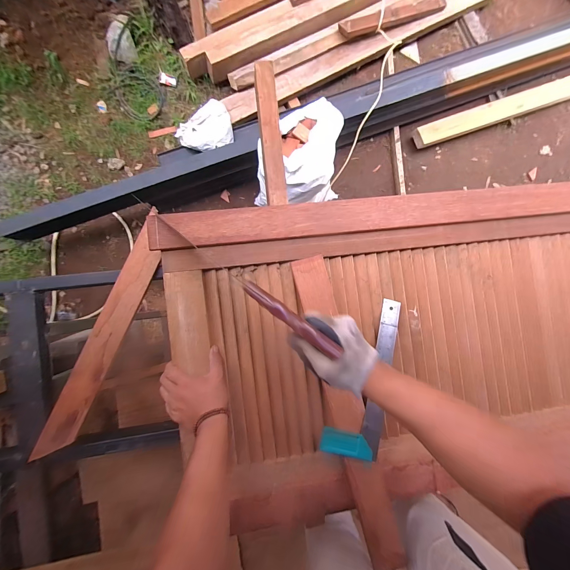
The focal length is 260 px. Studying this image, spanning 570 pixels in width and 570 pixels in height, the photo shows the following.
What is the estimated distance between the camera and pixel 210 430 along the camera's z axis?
0.416m

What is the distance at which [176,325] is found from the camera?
48.9 cm

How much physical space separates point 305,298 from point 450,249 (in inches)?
13.36

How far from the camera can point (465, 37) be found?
5.711ft

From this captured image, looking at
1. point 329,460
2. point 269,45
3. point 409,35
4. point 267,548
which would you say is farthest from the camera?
point 409,35

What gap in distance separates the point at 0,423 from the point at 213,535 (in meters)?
1.684

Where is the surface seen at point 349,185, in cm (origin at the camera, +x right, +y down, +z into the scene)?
(44.9, -69.4, 183.4)

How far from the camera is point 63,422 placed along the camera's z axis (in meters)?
0.525

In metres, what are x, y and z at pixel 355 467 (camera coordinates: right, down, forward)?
(0.134, 0.348, 0.503)

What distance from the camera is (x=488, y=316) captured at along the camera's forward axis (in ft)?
1.887

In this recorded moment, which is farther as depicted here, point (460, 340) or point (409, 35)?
point (409, 35)

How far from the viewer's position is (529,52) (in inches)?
62.57

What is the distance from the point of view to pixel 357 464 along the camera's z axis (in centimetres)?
50.4

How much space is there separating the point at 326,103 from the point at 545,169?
1764 mm

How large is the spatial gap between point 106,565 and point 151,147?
6.424 ft

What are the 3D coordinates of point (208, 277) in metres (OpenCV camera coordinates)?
(-0.148, -0.014, 0.510)

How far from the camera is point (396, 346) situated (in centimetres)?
54.6

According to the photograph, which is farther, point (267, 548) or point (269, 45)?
point (269, 45)

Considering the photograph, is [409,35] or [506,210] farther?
[409,35]

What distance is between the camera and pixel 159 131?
5.411ft

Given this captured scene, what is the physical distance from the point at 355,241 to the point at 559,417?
0.590 m

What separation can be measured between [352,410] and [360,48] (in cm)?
210.0

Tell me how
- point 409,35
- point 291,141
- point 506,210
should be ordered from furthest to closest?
point 409,35 > point 291,141 > point 506,210
